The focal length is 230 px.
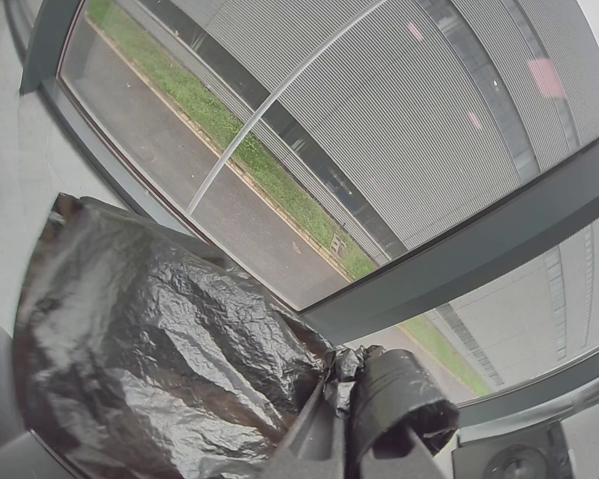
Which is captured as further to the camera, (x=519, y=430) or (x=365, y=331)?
(x=519, y=430)

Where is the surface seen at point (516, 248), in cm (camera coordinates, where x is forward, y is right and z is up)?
(34.4, 44.8, -1.3)

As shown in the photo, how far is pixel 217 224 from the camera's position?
2.536 ft

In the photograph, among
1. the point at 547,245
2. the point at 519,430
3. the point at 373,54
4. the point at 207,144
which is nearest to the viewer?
the point at 547,245

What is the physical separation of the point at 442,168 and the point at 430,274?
0.940 ft

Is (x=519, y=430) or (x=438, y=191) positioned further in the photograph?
(x=519, y=430)

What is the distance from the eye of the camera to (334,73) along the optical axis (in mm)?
512

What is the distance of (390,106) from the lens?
1.640ft

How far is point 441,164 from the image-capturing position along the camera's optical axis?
51.3cm

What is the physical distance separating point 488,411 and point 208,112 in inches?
87.59

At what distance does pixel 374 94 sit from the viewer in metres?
0.503

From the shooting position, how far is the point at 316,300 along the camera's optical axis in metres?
0.821

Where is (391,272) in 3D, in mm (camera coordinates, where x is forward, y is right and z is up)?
(625, 264, -95)

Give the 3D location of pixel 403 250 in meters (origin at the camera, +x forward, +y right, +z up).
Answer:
(0.611, 0.295, -0.030)

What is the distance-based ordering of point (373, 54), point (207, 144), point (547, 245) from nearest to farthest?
1. point (547, 245)
2. point (373, 54)
3. point (207, 144)

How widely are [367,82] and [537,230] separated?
53.6 cm

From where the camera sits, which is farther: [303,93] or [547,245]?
[303,93]

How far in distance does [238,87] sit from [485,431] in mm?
2459

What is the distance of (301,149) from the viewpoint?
612mm

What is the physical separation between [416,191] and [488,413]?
170.9 centimetres

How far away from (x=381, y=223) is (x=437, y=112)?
34.6cm

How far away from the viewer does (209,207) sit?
76.8 cm

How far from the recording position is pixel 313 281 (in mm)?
846
